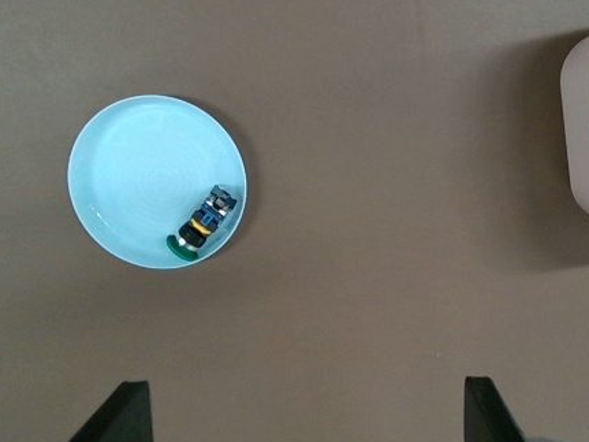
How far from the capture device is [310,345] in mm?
623

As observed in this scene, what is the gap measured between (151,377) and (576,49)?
1.919 ft

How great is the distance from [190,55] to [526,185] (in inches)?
15.09

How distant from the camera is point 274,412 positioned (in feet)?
2.129

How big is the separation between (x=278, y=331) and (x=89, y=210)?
0.810 feet

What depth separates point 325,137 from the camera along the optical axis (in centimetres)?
55.8

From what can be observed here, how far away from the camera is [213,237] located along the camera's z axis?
58.1 centimetres

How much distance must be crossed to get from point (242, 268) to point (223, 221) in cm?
7.3

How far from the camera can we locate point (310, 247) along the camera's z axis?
0.592m

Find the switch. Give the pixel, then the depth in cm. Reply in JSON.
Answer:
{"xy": [204, 223], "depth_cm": 55.3}

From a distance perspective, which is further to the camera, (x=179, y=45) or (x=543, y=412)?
(x=543, y=412)

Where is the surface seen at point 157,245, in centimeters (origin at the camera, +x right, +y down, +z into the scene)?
(-14.9, 2.6, 60.2)

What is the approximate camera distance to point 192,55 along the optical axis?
0.546 meters

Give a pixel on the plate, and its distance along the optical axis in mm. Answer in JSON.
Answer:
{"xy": [135, 162], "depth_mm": 580}

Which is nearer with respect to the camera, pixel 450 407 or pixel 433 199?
pixel 433 199

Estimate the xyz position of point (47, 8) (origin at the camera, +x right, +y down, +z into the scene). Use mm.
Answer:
(-249, -215, 545)

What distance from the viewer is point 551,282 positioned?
582 millimetres

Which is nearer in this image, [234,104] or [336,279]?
[234,104]

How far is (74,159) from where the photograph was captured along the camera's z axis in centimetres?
57.2
